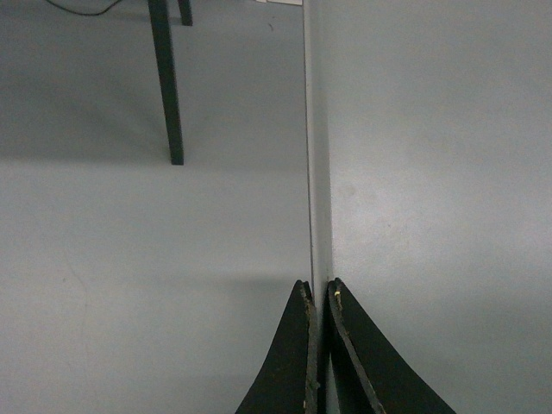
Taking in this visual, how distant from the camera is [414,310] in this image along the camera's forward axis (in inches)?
4.25

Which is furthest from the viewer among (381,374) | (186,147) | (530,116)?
(186,147)

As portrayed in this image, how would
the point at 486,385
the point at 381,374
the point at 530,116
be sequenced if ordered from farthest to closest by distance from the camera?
the point at 530,116
the point at 486,385
the point at 381,374

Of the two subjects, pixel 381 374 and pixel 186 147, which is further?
pixel 186 147

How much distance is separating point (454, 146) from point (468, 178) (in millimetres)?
12

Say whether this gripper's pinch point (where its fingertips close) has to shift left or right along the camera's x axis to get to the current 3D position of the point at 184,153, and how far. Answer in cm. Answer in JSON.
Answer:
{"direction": "left", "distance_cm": 30.8}

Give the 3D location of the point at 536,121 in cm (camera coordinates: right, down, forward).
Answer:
(9.8, -3.6, 13.7)

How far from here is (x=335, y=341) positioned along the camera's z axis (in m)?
0.083

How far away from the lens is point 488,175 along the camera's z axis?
12.0cm

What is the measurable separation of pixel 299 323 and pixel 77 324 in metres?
0.951

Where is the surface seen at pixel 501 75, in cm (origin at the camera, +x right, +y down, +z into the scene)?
(8.4, -5.4, 13.5)

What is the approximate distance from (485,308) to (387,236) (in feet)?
0.128

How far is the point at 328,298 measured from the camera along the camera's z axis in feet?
0.294

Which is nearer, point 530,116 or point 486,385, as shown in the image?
point 486,385

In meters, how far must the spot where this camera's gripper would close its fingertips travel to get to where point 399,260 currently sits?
0.029

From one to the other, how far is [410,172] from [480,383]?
0.225ft

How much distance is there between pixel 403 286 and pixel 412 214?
0.077 feet

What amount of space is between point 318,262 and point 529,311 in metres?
0.080

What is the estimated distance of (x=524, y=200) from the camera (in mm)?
125

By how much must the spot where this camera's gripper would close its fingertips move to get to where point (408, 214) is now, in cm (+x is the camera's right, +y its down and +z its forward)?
(3.1, -2.2, 1.2)

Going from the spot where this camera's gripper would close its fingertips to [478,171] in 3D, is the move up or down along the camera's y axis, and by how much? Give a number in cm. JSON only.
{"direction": "up", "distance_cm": 3.7}

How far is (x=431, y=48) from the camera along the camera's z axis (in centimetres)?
13.3

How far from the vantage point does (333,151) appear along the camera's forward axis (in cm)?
12.2

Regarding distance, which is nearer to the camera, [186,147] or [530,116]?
[530,116]

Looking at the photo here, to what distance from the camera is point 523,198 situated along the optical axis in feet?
0.409

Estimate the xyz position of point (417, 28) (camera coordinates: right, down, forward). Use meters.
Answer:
(0.052, -0.073, 0.137)

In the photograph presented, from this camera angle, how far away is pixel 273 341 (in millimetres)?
74
